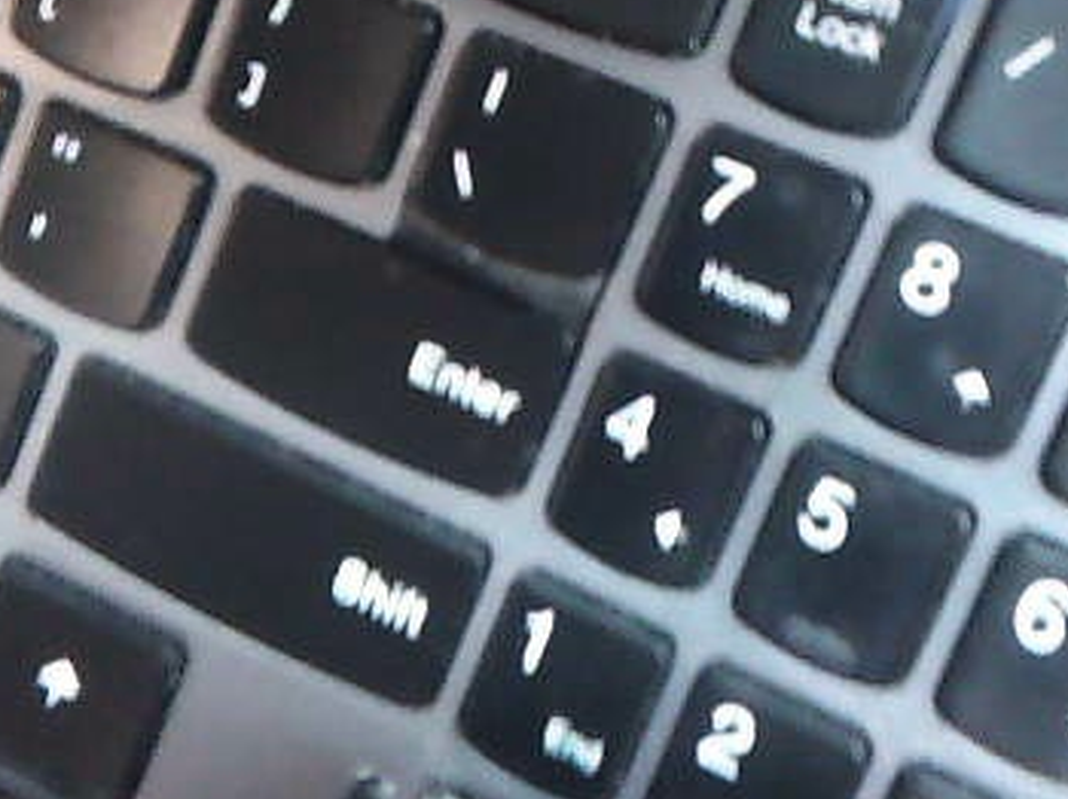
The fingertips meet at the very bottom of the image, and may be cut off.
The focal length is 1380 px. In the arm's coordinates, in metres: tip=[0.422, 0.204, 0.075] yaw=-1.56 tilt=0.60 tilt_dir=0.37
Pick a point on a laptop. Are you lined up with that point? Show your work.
Laptop: at (596, 175)
Spot straight below the gripper: (453, 713)
Offset right in the picture ≈ 0.010 m
Offset up in the picture ≈ 0.043 m
Picture right, in the arm's axes = (cos(yaw), sin(yaw)) = (cos(-1.56), sin(-1.56)) = (0.011, -1.000)
Picture up, in the arm's axes = (-sin(yaw), cos(yaw)) = (1.000, 0.011)
Move = offset right · picture right + offset up · picture up = 0.010 · (0.011, -1.000) + 0.043 · (1.000, 0.011) = (0.043, -0.010) m
New position = tip + move = (0.422, 0.204) + (0.043, -0.010) = (0.465, 0.194) m
Distance to move = √(0.043² + (-0.010)²) = 0.044 m
Lined up (within 0.02 m)? 0.044 ≥ 0.02, so no
